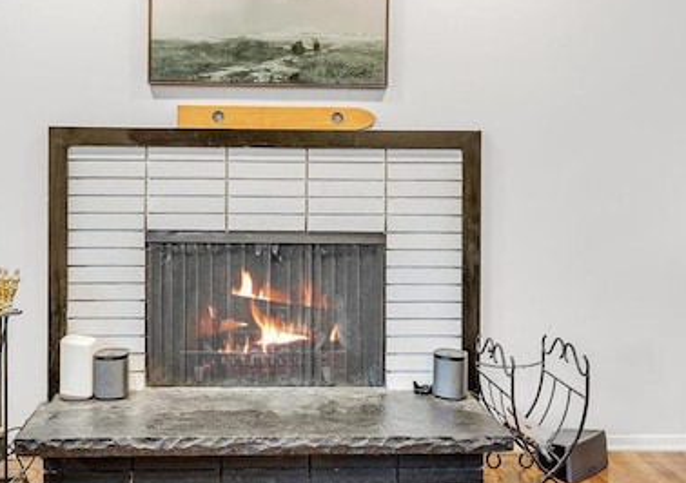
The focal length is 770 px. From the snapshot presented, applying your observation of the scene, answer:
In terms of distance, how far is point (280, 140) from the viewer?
3032 millimetres

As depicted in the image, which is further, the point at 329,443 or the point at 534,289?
the point at 534,289

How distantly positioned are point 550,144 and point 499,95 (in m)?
0.28

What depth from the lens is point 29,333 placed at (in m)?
2.97

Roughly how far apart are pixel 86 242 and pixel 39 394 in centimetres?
64

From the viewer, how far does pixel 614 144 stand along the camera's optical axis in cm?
316

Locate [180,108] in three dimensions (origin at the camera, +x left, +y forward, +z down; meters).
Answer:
(0.64, 2.95, -0.52)

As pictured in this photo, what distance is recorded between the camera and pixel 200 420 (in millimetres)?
2664

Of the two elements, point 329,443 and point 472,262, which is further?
point 472,262

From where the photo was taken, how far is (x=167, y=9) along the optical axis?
292 cm

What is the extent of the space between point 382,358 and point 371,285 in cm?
29

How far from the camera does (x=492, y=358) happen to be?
10.4 ft

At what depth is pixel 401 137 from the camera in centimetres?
306

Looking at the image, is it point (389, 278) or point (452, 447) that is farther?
point (389, 278)

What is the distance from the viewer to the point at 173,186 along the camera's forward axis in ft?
9.87

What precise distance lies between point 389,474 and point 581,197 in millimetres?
1347

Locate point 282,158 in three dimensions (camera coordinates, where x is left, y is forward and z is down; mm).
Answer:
(246, 3061, -332)

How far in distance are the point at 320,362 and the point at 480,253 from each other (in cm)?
77

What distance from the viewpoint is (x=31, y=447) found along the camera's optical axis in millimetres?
2430

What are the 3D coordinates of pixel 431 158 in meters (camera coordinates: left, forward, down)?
(-0.35, 3.10, -0.33)

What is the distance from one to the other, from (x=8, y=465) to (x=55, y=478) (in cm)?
29
